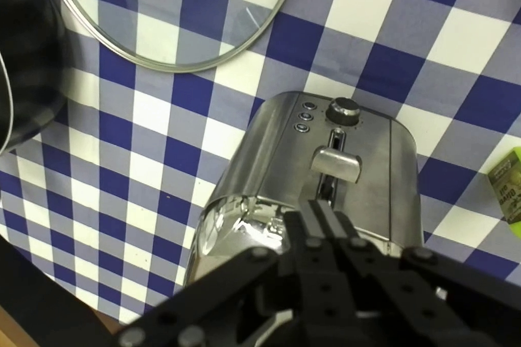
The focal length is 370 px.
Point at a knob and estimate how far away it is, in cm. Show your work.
Location: (342, 111)
Endpoints: (327, 108), (359, 114)
Span in pixels = sqrt((359 - 327)^2 + (114 - 108)^2) = 33 px
True span: about 2.5 cm
Depth = focal length * true span / span in pixels = 370 * 2.5 / 33 = 28.0 cm
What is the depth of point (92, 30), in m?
0.39
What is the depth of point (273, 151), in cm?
27.1
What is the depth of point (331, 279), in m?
0.10
